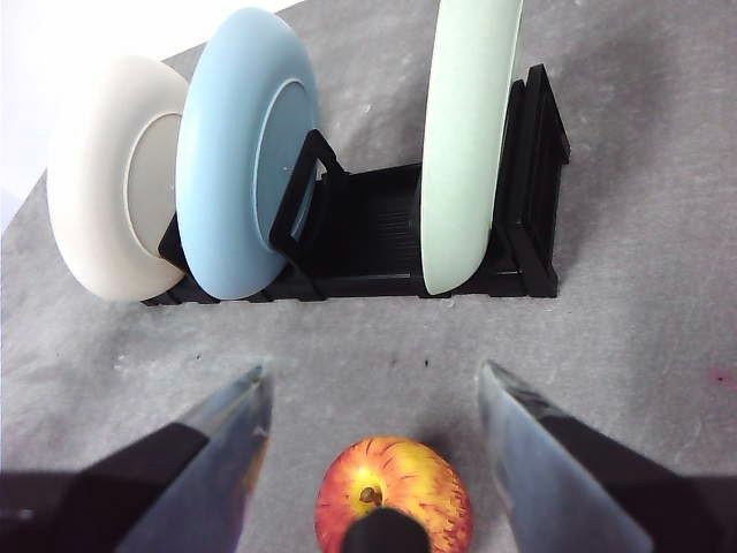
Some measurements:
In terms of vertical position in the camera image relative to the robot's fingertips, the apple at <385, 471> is further down.
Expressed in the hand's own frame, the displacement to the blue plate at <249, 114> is 72 mm left, 51 mm up and 191 mm forward.
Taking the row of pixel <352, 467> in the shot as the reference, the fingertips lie above it.
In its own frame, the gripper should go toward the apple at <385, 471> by 4 mm right and 103 mm down.
